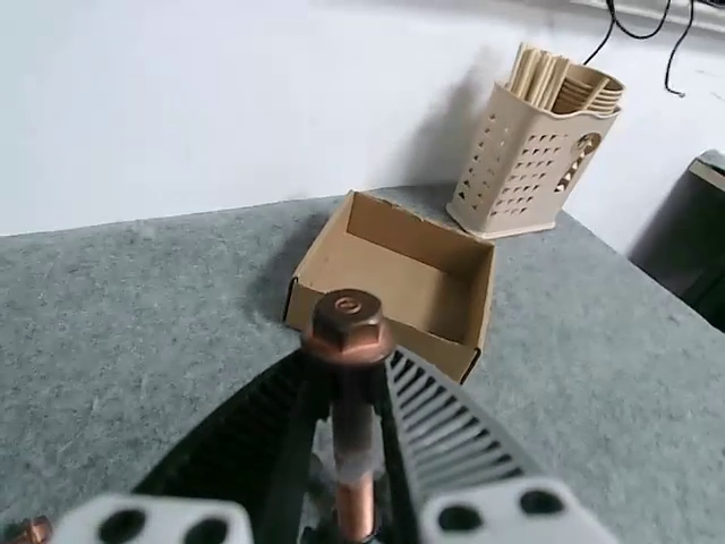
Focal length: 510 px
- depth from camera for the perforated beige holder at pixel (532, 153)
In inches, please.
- 20.1 in
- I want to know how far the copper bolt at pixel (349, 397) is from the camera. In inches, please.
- 4.8 in
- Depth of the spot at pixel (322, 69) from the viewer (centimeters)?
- 46.7 cm
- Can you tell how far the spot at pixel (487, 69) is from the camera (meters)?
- 0.574 m
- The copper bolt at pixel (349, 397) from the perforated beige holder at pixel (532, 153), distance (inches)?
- 17.7 in
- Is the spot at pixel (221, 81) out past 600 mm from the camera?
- nope
